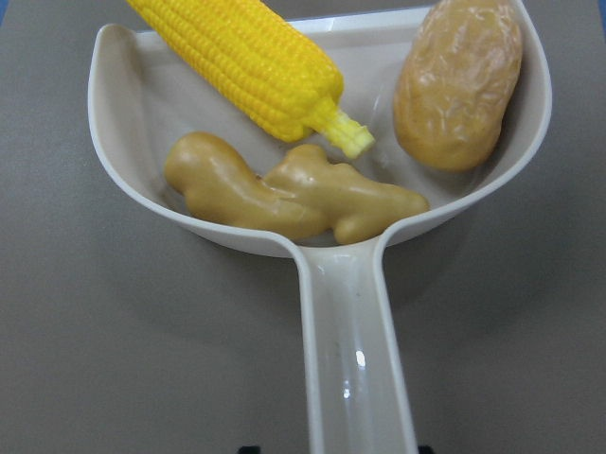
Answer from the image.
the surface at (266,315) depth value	22 cm
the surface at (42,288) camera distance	23 cm
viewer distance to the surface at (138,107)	25 cm
